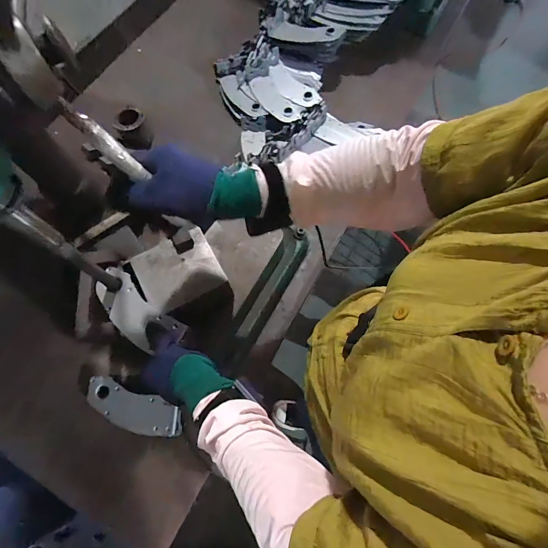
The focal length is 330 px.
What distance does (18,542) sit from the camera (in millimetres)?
763

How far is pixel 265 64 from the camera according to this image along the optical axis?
81.9 centimetres

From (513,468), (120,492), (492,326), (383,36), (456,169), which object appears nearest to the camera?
(513,468)

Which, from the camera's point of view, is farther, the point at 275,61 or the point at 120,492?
the point at 275,61

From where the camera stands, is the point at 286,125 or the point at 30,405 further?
the point at 286,125

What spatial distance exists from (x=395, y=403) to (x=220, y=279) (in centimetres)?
35.7

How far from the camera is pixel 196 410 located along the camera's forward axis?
402 millimetres

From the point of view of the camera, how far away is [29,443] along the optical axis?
0.581m

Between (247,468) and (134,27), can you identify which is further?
(134,27)

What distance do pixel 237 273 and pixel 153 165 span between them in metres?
0.330

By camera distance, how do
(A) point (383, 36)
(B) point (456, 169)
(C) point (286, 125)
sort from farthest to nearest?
(A) point (383, 36) > (C) point (286, 125) > (B) point (456, 169)

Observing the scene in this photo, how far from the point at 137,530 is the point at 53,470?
0.589 feet

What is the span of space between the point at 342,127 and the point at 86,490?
903 mm

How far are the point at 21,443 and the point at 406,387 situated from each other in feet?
2.237

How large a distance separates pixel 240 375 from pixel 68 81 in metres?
1.221

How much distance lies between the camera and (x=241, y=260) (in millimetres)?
646

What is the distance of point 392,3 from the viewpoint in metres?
0.812

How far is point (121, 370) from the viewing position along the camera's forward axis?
0.638m

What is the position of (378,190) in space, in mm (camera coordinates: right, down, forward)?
(120, -96, 377)

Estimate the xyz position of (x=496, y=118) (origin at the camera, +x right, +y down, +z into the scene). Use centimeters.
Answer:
(18.5, -12.9, 27.3)

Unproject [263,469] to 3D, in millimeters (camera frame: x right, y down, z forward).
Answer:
(-11, 205, 344)

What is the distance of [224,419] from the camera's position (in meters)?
0.378

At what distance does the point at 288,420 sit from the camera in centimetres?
122.2
